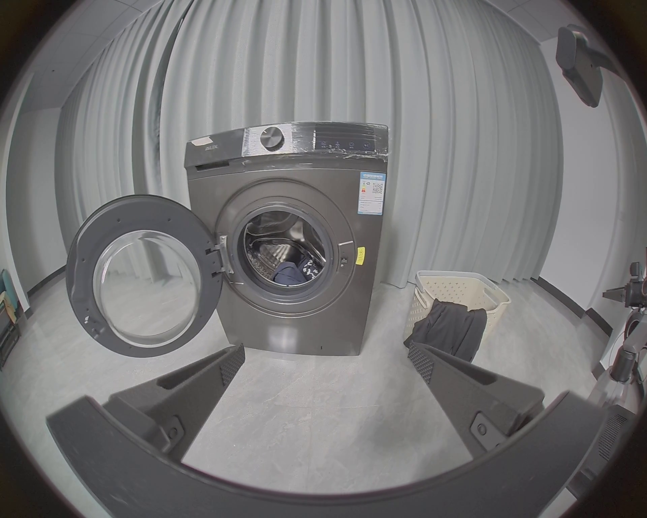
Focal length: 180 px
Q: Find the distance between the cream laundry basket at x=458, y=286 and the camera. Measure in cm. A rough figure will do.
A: 70 cm.
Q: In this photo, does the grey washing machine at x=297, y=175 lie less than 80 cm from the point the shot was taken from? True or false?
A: True.
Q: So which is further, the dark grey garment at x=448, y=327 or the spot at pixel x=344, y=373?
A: The spot at pixel x=344, y=373.
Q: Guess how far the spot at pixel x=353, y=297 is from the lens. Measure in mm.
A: 561 mm.
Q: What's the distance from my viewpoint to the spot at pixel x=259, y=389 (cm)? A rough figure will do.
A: 54 cm.
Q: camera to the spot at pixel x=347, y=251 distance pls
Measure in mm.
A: 505 mm.
